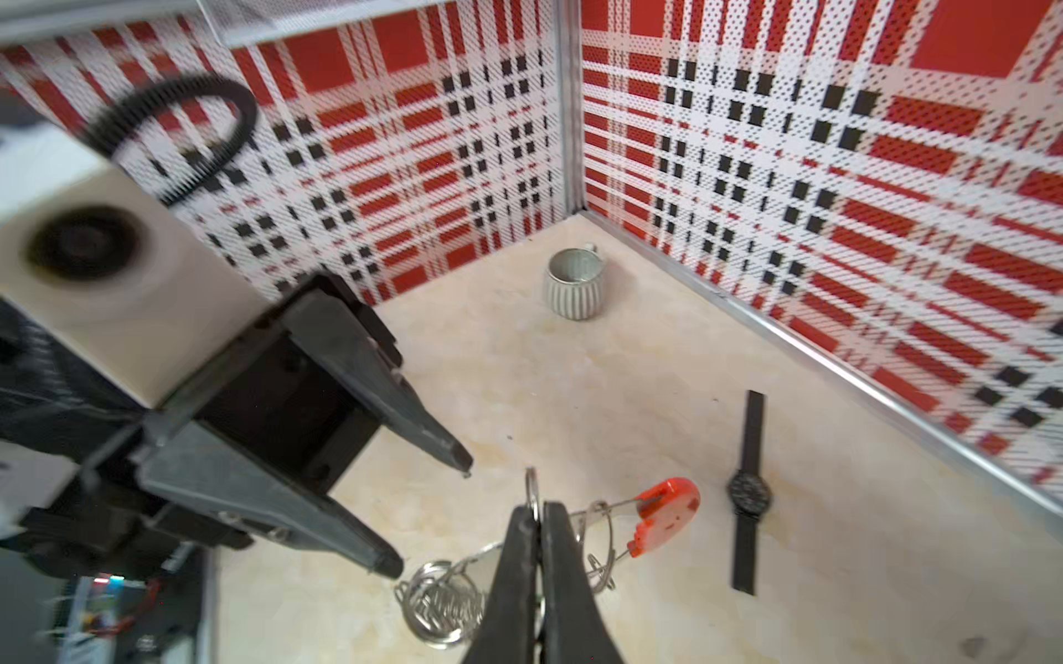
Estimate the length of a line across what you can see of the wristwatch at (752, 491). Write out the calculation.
Physical size ~ 4.2 cm
Opposite edges: (729, 493), (770, 491)
Size in the image = sqrt((770 - 729)**2 + (493 - 491)**2) = 41 px
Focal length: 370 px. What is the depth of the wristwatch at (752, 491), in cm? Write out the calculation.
Depth = focal length * physical size / size in the image = 370 * 4.2 / 41 = 37.9 cm
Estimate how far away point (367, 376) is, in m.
0.138
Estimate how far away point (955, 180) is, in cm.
35.2
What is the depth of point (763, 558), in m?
0.356
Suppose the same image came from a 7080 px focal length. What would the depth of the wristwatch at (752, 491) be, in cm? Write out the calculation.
Depth = focal length * physical size / size in the image = 7080 * 4.2 / 41 = 725.3 cm
